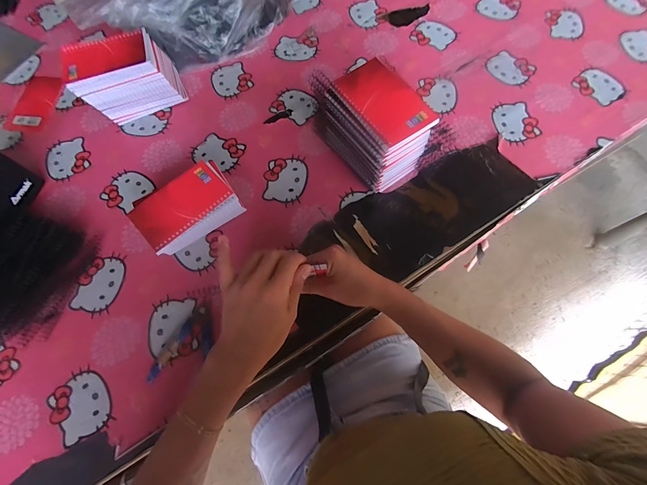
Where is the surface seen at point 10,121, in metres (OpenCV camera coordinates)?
(-0.590, -0.227, 0.594)

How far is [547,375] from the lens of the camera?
126.0 cm

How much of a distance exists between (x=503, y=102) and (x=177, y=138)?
58.7 centimetres

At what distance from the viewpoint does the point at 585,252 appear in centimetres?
141.9

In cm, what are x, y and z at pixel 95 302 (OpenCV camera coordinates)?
(-33.2, 8.8, 46.0)

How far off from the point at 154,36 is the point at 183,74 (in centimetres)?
7.2

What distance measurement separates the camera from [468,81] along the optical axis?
1.902 ft

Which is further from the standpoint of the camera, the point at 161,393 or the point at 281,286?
the point at 161,393

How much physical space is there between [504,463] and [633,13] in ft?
2.942

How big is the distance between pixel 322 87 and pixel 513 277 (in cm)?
130.0

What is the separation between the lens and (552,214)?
144.9 cm

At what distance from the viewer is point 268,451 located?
1.724ft

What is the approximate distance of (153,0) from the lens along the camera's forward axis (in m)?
0.523

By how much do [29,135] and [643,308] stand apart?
2.084m

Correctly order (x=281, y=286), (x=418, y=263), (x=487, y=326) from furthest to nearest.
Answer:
(x=487, y=326) → (x=418, y=263) → (x=281, y=286)

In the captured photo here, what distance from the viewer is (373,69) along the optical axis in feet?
1.419

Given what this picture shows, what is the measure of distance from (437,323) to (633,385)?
100.9 centimetres

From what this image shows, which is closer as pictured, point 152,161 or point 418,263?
point 418,263

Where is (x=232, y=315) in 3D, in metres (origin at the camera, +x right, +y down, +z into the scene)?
(-0.096, 0.078, 0.334)

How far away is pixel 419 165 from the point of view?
0.507 meters

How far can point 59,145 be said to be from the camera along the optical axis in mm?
569

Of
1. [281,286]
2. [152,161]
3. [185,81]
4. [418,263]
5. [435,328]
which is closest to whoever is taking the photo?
[281,286]

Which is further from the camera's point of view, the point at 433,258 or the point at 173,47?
the point at 173,47
